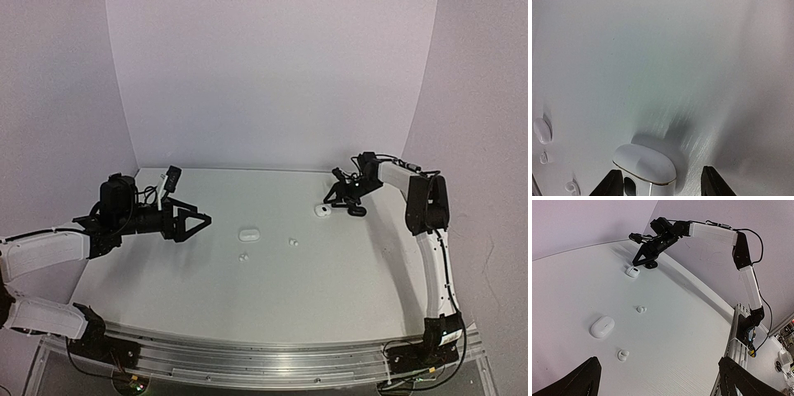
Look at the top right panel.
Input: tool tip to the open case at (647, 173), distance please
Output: 0.014 m
